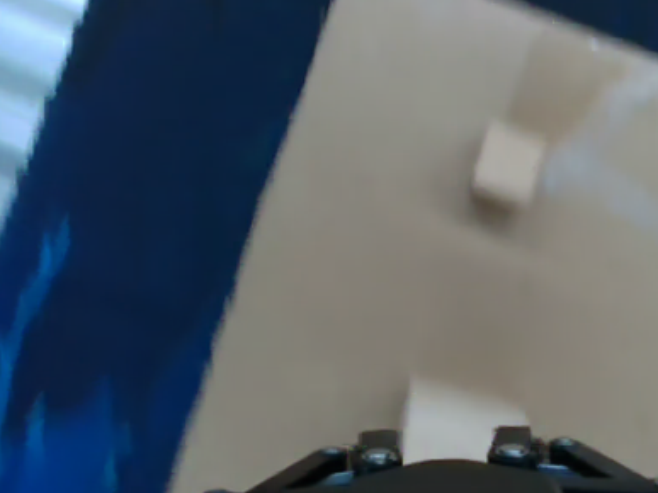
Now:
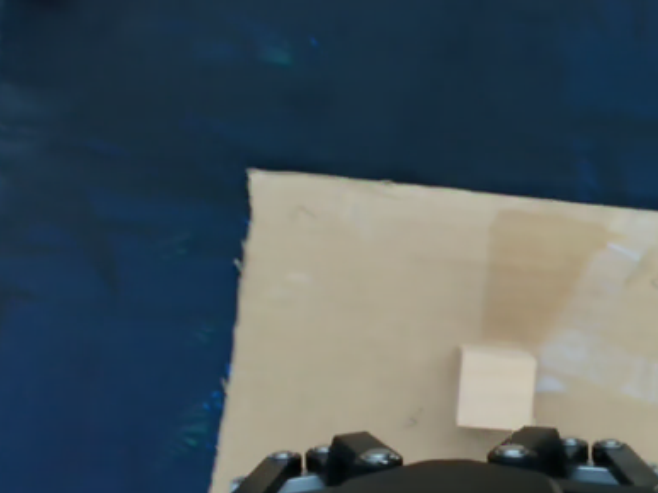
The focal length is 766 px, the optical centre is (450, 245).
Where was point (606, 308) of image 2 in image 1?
[608, 129]
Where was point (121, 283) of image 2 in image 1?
[225, 8]
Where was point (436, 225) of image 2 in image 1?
[489, 27]
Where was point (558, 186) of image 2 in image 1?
[595, 22]
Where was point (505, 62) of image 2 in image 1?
out of view
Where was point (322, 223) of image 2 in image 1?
[398, 2]
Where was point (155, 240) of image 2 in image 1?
out of view
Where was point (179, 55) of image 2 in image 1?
out of view
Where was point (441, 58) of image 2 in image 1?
out of view
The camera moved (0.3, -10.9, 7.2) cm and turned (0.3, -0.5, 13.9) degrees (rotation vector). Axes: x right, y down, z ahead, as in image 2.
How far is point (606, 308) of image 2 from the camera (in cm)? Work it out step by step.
Match in image 1: (608, 129)
Lens distortion: small
Corrected for the turn = (608, 129) rotated by (-0.3, 0.5, -13.9) degrees = (583, 97)
Shift in y = 97 - 308 = -211 px
Pixels from centre = 97 - 245 = -148 px
Depth = (focal length * move down - pixels from centre * move ahead) / shift = (766 * (-10.9) - (-148) * 7.2) / (-211) = (-8349.4 - (-1065.6)) / (-211) = -7283.8 / (-211) = 34.5 cm
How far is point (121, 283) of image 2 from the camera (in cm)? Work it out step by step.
Match in image 1: (225, 8)
Lens distortion: small
Corrected for the turn = (225, 8) rotated by (-0.3, 0.5, -13.9) degrees = (183, 73)
Shift in y = 73 - 283 = -210 px
Pixels from centre = 73 - 245 = -172 px
Depth = (focal length * move down - pixels from centre * move ahead) / shift = (766 * (-10.9) - (-172) * 7.2) / (-210) = (-8349.4 - (-1238.4)) / (-210) = -7111 / (-210) = 33.9 cm
